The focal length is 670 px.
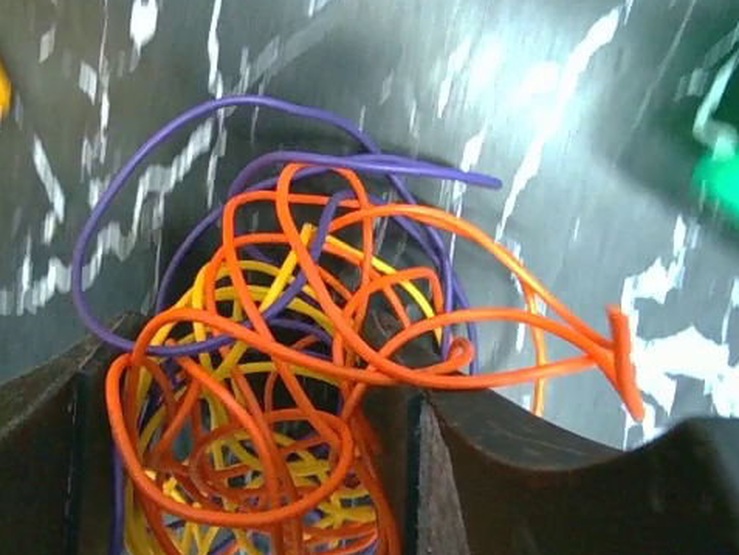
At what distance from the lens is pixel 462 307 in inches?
6.30

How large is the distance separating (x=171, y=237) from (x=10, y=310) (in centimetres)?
4.8

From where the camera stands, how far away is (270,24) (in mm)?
144

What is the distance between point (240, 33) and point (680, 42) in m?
0.093

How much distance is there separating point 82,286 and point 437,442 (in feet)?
0.377

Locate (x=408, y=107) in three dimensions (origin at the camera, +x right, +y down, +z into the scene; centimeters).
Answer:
(0.8, -3.8, 15.0)

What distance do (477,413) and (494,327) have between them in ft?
0.254

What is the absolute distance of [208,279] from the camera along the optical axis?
13.3 centimetres

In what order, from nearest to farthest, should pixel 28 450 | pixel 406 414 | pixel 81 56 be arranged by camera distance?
pixel 28 450 → pixel 406 414 → pixel 81 56

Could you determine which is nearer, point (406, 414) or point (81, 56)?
point (406, 414)

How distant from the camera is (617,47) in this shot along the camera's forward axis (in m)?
0.147

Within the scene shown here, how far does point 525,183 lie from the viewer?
155 mm

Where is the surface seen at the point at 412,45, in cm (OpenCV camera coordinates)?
(0.9, -5.0, 14.6)

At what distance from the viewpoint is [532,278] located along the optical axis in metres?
0.158

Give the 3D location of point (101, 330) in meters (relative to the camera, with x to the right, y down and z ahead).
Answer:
(-0.052, 0.010, 0.125)

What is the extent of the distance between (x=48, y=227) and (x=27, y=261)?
0.036 feet

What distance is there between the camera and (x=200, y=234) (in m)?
0.157

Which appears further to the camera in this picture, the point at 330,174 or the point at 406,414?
the point at 330,174

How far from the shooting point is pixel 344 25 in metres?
0.144

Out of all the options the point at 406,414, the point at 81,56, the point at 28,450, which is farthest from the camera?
the point at 81,56

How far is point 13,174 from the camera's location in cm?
15.3

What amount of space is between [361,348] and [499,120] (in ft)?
0.222

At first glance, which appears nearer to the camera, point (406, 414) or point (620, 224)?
point (406, 414)
